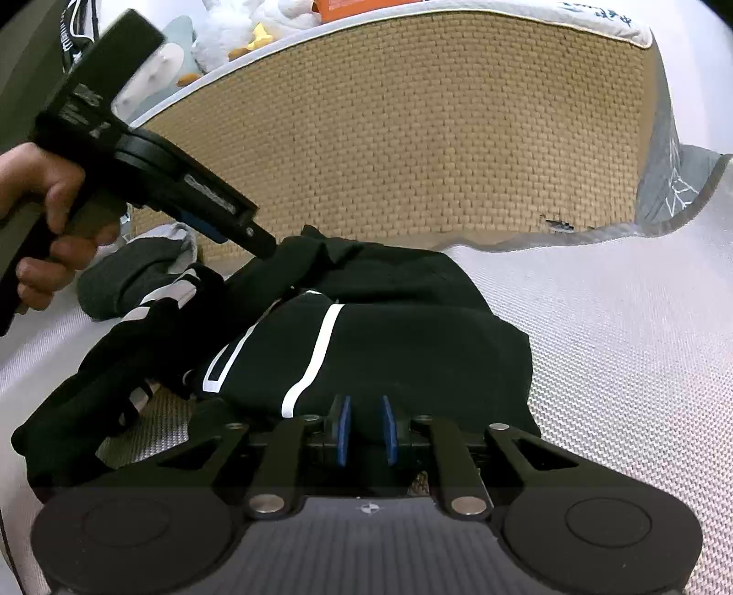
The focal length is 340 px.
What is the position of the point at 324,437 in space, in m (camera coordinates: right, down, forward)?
(-0.013, 0.032, 0.092)

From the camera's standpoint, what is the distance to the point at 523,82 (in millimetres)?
333

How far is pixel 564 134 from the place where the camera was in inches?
13.71

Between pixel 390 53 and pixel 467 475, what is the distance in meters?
0.498

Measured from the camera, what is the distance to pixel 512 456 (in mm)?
72

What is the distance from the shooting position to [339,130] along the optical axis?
1.369ft

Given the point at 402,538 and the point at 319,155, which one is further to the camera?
the point at 319,155

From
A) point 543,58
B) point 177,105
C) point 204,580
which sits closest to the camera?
point 204,580

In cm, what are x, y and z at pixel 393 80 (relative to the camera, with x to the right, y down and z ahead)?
(3.3, -32.9, 37.3)

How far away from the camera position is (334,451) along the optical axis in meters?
0.088

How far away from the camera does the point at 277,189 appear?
1.577 ft

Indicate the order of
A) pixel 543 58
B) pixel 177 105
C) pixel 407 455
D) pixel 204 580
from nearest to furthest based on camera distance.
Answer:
pixel 204 580, pixel 407 455, pixel 543 58, pixel 177 105

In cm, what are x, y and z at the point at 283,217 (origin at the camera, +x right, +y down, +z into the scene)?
(-13.2, -16.6, 49.7)

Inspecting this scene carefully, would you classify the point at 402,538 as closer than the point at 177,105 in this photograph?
Yes

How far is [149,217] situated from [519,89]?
2.300 ft

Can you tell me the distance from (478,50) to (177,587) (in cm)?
52.9

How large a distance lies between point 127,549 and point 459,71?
511mm

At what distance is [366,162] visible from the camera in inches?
16.64

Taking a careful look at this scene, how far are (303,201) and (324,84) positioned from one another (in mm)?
183

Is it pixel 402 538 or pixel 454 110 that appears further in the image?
pixel 454 110

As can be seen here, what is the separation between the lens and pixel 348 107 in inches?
15.83

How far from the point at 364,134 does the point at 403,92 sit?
8.1cm

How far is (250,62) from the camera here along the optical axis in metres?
0.401
